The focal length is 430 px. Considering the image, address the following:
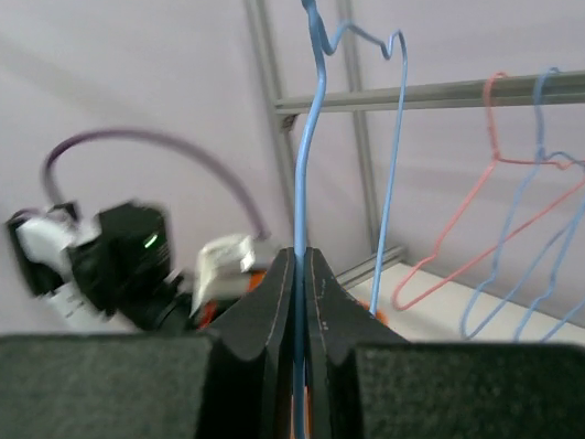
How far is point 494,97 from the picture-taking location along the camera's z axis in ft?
1.629

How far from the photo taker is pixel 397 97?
0.630 meters

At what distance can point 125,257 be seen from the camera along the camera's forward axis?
14.45 inches

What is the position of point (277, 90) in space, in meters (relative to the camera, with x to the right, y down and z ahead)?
(-0.032, -0.272, 0.904)

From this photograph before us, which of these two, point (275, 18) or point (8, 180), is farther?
point (275, 18)

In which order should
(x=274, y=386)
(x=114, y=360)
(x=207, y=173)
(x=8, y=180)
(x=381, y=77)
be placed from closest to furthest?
1. (x=114, y=360)
2. (x=274, y=386)
3. (x=8, y=180)
4. (x=207, y=173)
5. (x=381, y=77)

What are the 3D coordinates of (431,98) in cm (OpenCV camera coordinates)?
(19.0, -16.5, 57.9)

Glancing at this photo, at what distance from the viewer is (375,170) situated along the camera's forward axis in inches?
47.30

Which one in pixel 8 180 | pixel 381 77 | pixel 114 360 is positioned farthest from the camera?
pixel 381 77

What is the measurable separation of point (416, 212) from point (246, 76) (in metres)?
0.547

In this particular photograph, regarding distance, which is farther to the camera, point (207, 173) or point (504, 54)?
point (207, 173)

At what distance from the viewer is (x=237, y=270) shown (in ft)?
1.135

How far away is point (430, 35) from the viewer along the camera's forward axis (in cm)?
91.4

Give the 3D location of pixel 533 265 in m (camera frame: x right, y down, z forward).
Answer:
(0.492, 0.093, 0.861)

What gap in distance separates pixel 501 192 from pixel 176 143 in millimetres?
687

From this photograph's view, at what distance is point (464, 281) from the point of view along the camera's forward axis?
3.423ft

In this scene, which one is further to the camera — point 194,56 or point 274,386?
point 194,56

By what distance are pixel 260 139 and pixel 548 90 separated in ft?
2.156

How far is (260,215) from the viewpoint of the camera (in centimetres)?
103.1

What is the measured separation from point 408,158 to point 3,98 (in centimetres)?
85.7

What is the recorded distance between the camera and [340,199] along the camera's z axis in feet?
3.910

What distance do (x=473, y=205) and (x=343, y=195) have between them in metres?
0.358

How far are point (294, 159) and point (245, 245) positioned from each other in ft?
2.065
